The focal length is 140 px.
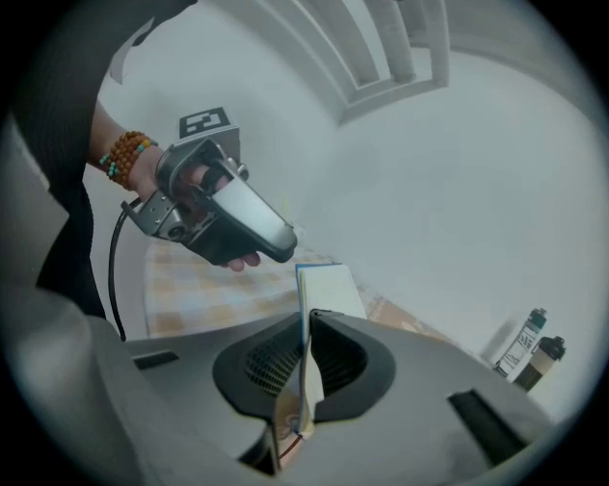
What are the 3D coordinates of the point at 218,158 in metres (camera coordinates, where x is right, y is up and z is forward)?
(-0.070, 0.068, 0.097)

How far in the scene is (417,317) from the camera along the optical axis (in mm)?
408

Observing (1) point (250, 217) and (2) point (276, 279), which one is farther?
(2) point (276, 279)

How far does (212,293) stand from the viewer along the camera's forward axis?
0.201m

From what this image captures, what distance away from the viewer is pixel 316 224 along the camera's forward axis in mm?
694

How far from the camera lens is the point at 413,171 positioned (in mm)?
451

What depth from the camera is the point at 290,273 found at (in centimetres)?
38.6

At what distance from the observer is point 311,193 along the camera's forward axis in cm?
72.7

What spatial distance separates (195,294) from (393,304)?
582mm

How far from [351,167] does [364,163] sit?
66 millimetres

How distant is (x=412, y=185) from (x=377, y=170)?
16.0cm

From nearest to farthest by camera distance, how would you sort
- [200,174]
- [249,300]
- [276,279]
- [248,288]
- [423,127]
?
1. [200,174]
2. [249,300]
3. [248,288]
4. [276,279]
5. [423,127]

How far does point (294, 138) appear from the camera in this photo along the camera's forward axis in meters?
0.546

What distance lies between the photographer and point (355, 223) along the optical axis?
583mm

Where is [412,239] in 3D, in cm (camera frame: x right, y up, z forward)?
(38.8, 1.2, 44.9)

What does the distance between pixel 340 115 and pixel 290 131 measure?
389 mm

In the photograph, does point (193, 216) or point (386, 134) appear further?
point (386, 134)
